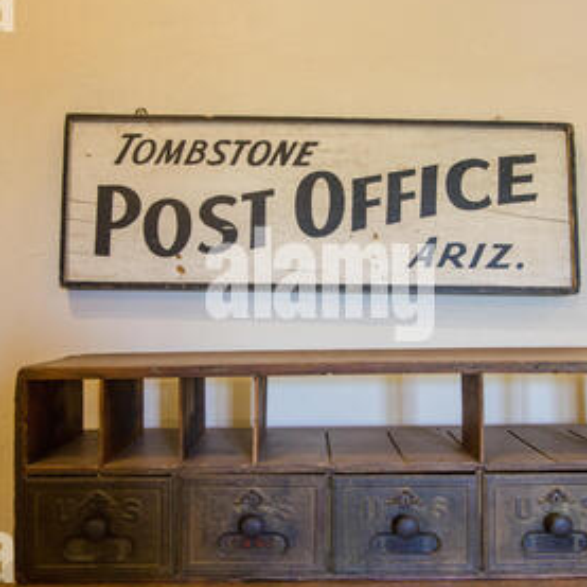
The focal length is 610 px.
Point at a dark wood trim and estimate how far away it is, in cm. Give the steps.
Location: (352, 121)
Edge pixels: (64, 185), (577, 202)
Size in pixels = √((577 - 64)² + (202 - 185)²) = 513 px
True size ≈ 59.7 cm
Distance = focal length × true size / size in pixels = 610 × 59.7 / 513 = 71.0 cm
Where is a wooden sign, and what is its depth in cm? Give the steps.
Location: (316, 204)
Edge pixels: (66, 200), (571, 208)
Size in pixels = √((571 - 66)² + (208 - 200)²) = 505 px
True size ≈ 58.8 cm
Distance = focal length × true size / size in pixels = 610 × 58.8 / 505 = 71.0 cm
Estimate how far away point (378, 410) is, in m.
0.728
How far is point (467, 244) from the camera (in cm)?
70.7
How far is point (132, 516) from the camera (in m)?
0.534
